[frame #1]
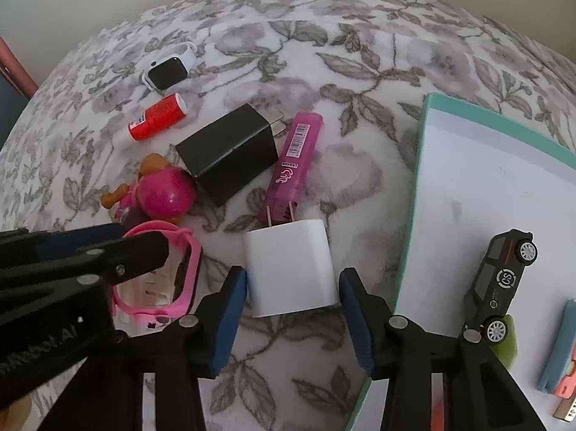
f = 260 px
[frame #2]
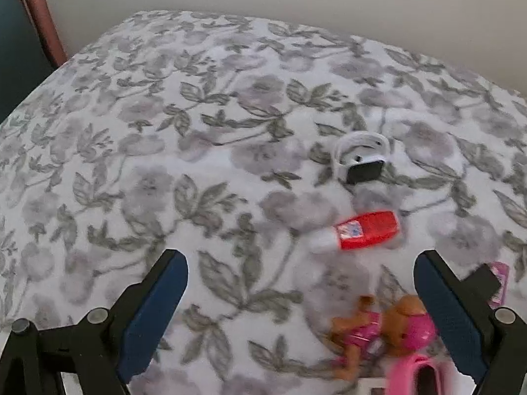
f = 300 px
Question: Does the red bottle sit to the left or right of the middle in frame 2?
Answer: Right

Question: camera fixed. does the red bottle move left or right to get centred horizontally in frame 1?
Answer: Right

